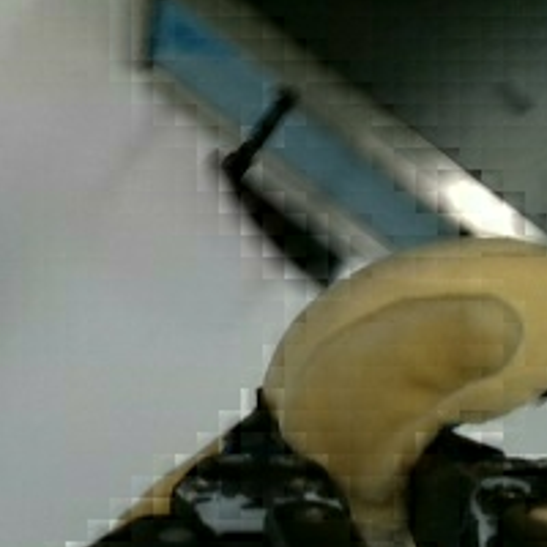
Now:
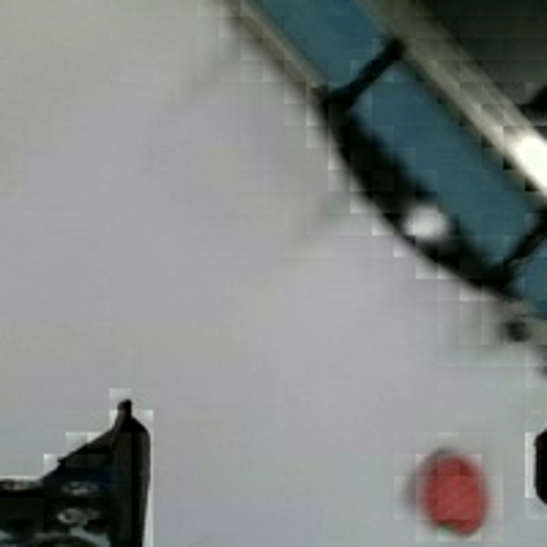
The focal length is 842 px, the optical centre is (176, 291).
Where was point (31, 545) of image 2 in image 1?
on the gripper
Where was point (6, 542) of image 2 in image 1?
on the gripper
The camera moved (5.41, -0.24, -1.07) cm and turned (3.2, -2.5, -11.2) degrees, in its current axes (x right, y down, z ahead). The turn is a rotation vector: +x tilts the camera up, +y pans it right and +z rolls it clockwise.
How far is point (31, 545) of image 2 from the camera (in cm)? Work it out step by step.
Same point in image 1: it moves with the camera, so can't triangulate
Depth ≈ 10.4 cm
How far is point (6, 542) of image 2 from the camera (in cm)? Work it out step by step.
Same point in image 1: it moves with the camera, so can't triangulate
Depth ≈ 11.3 cm
